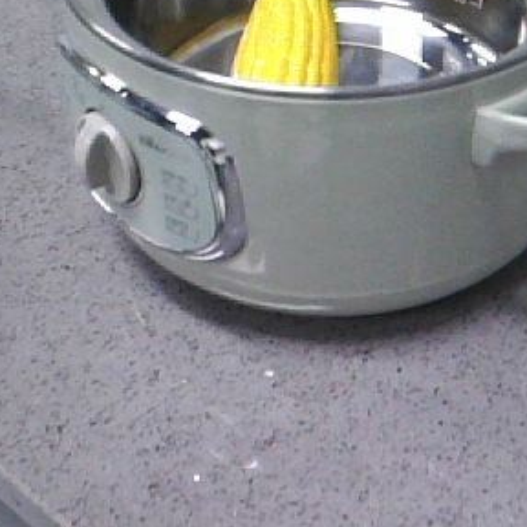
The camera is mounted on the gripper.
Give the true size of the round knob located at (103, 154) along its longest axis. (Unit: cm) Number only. 3.9
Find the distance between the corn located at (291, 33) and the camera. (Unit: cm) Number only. 41.9
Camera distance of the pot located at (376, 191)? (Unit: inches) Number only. 13.6
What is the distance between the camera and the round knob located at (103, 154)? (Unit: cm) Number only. 36.8
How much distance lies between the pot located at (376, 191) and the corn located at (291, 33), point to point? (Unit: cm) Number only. 11.7
